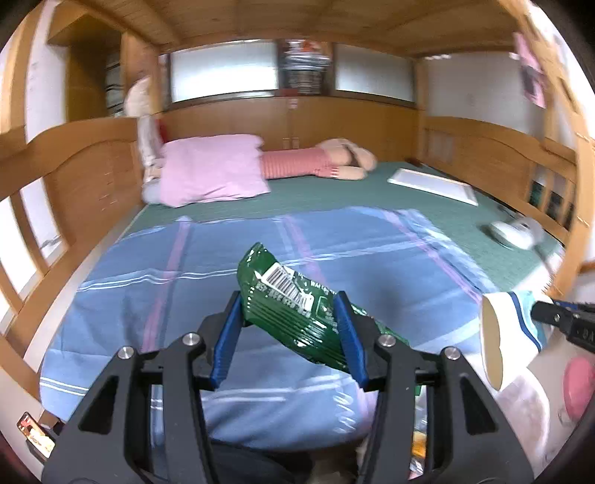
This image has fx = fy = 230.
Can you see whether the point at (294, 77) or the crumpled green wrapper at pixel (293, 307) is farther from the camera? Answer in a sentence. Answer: Depth comparison of the point at (294, 77) and the crumpled green wrapper at pixel (293, 307): the farther is the point at (294, 77).
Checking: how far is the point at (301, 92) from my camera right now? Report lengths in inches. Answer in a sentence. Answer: From the lens, the point at (301, 92) is about 55.8 in away.
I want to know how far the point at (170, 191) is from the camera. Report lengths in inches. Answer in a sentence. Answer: The camera sees the point at (170, 191) at a depth of 34.8 in.
